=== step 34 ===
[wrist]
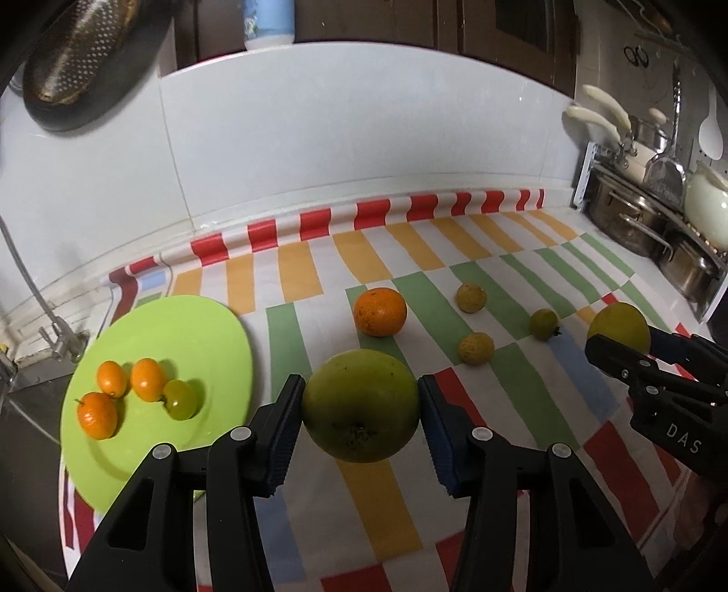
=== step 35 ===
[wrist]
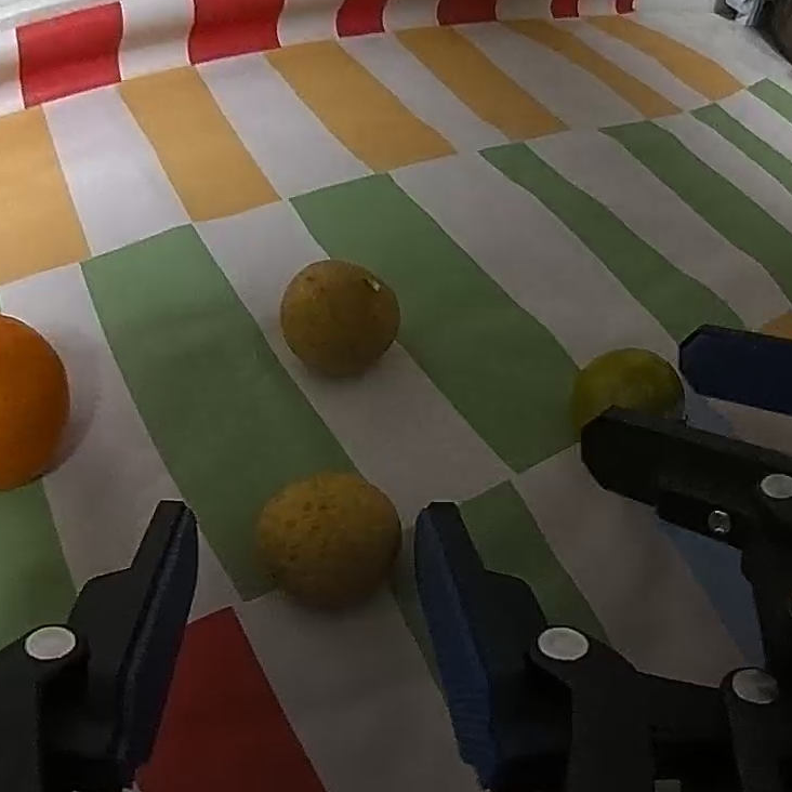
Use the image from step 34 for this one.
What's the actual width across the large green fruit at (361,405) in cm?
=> 4.5cm
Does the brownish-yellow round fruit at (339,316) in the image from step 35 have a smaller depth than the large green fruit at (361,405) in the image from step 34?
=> Nope
